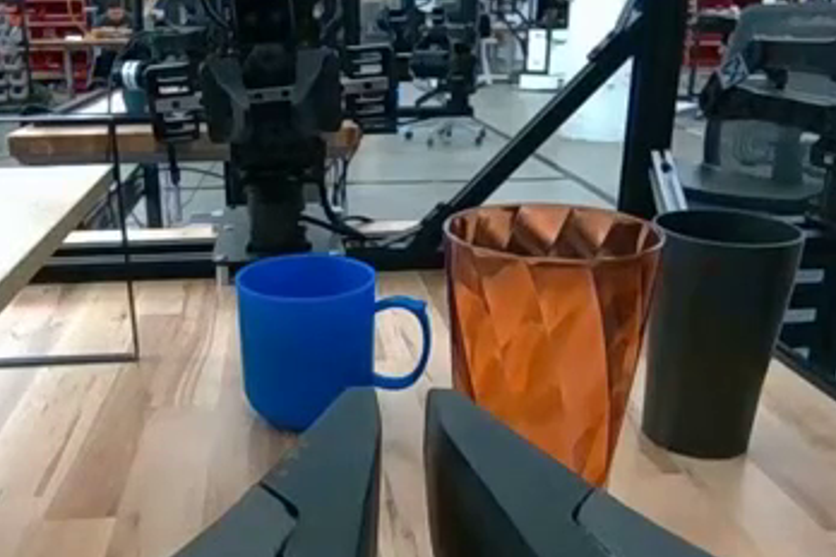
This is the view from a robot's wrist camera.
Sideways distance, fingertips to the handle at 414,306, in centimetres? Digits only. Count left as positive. -3.4
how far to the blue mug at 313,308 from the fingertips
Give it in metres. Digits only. 0.348
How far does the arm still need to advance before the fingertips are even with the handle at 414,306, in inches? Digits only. 14.1
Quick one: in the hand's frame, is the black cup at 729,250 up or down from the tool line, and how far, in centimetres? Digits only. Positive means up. -6.9
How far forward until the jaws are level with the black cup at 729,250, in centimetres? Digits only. 31.5
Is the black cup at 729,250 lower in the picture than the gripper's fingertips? no
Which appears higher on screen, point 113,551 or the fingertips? the fingertips
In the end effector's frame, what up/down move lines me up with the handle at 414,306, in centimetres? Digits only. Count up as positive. -11.9
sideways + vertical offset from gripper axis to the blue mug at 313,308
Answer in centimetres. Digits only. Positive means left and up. 2.8, -10.9
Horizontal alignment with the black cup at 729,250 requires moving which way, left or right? right
